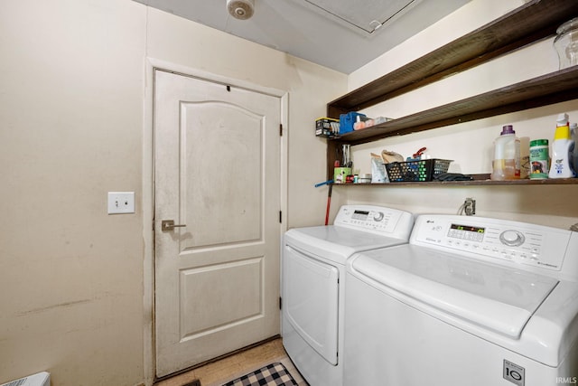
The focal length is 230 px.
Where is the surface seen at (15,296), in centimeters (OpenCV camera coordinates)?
(-137, 52, 117)

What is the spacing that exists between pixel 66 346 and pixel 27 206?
776 millimetres

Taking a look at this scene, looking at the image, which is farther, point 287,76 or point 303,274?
point 287,76

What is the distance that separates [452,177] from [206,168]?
4.93 ft

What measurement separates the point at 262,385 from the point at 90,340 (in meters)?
1.03

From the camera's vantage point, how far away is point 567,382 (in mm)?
578

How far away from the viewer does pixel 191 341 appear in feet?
5.19

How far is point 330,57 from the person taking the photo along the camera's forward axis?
1.95 m

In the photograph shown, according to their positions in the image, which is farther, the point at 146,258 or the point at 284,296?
the point at 284,296

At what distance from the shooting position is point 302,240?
150 cm

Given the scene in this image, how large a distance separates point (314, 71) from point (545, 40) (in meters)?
1.42

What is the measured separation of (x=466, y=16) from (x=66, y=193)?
8.25ft

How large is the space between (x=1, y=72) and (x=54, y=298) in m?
1.16

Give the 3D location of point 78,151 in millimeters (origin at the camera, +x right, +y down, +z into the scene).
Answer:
(-1156, -228, 1278)

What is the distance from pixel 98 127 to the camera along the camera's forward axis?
1.32 meters

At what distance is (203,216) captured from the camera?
1.62 m

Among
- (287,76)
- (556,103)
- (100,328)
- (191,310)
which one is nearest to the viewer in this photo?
(556,103)

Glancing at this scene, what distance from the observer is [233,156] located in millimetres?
1712

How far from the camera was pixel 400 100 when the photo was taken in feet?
5.95

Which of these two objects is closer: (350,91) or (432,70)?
(432,70)

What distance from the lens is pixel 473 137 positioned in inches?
55.2

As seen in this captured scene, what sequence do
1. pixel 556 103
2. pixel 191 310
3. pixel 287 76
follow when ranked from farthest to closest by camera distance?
pixel 287 76
pixel 191 310
pixel 556 103

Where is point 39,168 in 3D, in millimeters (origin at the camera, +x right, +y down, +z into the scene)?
(-1290, -126, 1205)
